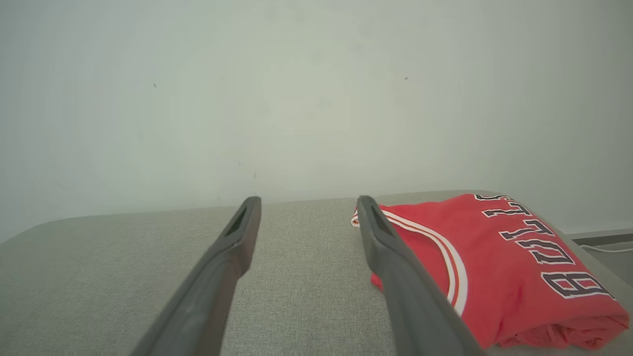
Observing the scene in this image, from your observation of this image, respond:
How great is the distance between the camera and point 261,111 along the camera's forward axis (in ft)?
1.819

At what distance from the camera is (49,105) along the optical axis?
56.1 centimetres

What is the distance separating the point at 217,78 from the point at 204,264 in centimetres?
54.8

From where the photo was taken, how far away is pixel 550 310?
0.176 meters

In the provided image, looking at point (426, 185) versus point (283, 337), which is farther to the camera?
point (426, 185)

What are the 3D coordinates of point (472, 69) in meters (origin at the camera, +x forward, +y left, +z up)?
(0.505, -0.332, 0.225)

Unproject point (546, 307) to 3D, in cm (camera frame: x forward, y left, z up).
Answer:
(17.8, -17.8, -10.1)

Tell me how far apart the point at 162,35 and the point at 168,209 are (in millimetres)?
431

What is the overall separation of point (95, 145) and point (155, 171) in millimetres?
161

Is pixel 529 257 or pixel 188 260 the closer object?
pixel 529 257

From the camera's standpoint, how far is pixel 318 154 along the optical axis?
1.939ft

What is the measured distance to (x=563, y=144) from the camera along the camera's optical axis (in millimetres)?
561

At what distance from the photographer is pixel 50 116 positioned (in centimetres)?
57.3

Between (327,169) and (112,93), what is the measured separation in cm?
53.1

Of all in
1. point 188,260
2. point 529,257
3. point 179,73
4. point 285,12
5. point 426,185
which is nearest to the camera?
point 529,257

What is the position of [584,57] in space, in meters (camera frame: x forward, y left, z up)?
(0.484, -0.575, 0.254)

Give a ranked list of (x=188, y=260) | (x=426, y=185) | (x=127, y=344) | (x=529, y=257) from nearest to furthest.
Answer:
1. (x=529, y=257)
2. (x=127, y=344)
3. (x=188, y=260)
4. (x=426, y=185)

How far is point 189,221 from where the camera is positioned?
0.428m

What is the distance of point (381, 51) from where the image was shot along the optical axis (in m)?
0.498

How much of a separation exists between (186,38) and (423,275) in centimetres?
60.8

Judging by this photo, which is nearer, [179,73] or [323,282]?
[323,282]

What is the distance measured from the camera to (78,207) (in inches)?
26.53

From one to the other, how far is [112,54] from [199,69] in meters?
0.195
